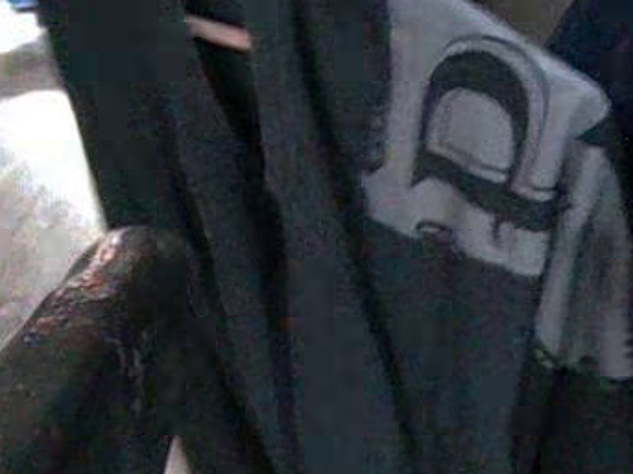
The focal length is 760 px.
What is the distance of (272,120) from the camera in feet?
1.005

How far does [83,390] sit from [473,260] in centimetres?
26.8

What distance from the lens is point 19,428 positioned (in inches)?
2.52

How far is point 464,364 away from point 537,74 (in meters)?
0.145

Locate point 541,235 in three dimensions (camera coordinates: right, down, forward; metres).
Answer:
(0.092, -0.001, 0.301)

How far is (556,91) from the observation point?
0.272 meters

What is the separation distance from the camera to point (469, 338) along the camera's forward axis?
343 mm

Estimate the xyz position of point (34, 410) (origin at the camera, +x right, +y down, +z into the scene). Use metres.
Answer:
(-0.024, 0.015, 0.066)

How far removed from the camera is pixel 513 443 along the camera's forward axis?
0.375 m

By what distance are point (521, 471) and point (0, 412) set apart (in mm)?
358

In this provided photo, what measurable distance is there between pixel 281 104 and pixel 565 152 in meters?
0.113

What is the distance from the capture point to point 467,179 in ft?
1.003

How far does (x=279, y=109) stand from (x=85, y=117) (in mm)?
130

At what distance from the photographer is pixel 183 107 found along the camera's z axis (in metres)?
0.349

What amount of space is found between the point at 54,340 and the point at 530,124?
240 millimetres

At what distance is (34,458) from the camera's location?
0.206 ft

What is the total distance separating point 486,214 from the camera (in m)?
0.309

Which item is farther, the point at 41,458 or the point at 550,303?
the point at 550,303

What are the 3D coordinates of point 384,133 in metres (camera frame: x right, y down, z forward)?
(0.029, -0.042, 0.309)

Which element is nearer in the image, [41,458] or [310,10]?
[41,458]
